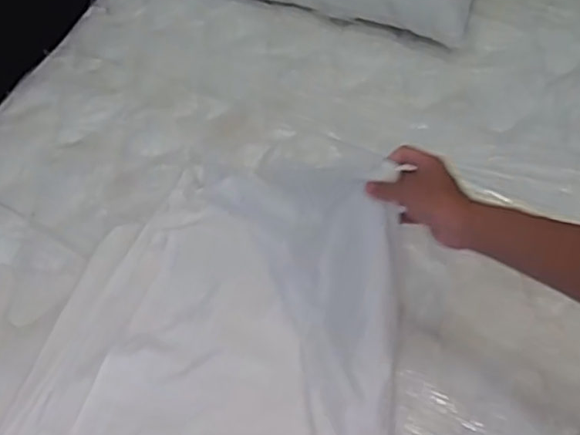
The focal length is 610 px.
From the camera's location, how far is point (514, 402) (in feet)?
2.415

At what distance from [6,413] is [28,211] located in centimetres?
30.7

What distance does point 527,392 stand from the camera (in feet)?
2.430

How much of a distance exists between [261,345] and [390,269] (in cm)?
19.4

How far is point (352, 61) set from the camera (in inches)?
40.87

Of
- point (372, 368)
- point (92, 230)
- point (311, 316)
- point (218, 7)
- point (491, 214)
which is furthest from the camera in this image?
point (218, 7)

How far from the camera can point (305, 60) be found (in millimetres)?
1045

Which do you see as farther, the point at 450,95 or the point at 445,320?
the point at 450,95

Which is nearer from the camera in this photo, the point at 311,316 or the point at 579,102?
the point at 311,316

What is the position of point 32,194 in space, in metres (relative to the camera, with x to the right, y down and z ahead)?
(-0.403, -0.036, 0.963)

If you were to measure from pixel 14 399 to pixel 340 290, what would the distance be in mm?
444

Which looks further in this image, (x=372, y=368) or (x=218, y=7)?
(x=218, y=7)

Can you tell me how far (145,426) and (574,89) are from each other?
0.810 metres

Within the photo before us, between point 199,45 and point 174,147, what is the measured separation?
22.8 cm

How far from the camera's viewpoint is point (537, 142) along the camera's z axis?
0.930 metres

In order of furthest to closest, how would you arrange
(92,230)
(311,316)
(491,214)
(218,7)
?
(218,7)
(92,230)
(311,316)
(491,214)

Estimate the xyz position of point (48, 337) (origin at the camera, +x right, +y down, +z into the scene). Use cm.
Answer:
(-32.1, 16.0, 82.3)

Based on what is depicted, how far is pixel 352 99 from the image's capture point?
100.9 centimetres

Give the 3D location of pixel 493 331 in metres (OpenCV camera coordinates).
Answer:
(0.264, 0.147, 0.789)

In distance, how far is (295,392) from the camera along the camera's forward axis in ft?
2.411

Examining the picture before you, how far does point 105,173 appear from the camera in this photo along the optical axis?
3.173 ft

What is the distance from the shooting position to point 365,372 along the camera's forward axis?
0.691m

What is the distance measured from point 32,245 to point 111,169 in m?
0.166
